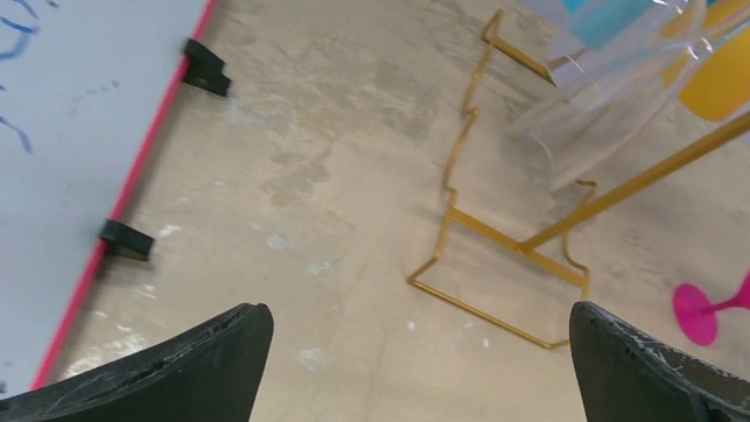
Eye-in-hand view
Prompt: what's the forward distance to the whiteboard at <70, 20> from the fingertips along the tool axis
Response: 19.5 cm.

Prompt: Test item: indicate whether the whiteboard at <70, 20> is located left or right of the gripper.
Response: Left.

